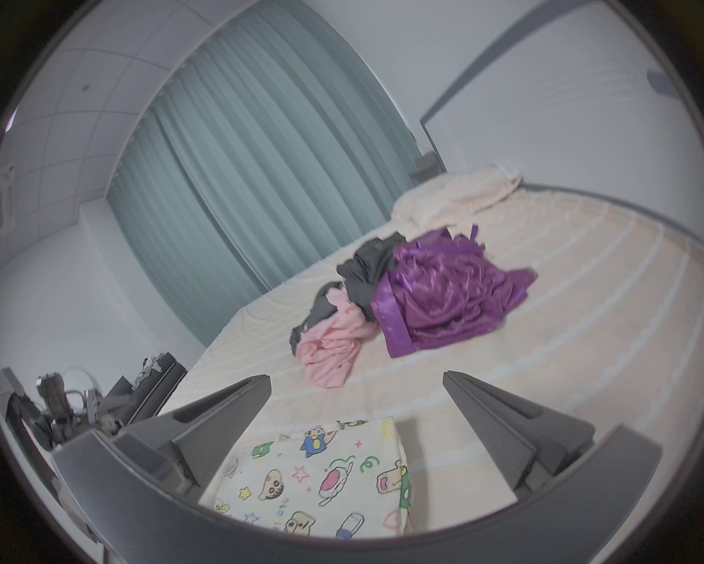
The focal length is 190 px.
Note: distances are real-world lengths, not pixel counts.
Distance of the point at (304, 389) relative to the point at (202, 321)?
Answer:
242.1 centimeters.
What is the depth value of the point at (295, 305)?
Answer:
81.5 centimeters.
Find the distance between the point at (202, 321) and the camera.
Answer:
197.9 centimeters.
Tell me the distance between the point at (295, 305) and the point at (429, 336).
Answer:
64.5 centimeters.
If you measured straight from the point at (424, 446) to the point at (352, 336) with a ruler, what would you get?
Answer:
22.0 centimeters.
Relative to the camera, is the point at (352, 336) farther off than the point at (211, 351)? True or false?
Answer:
False.
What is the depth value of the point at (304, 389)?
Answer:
35.4 centimeters.
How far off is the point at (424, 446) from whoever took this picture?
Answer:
16.7 centimeters.
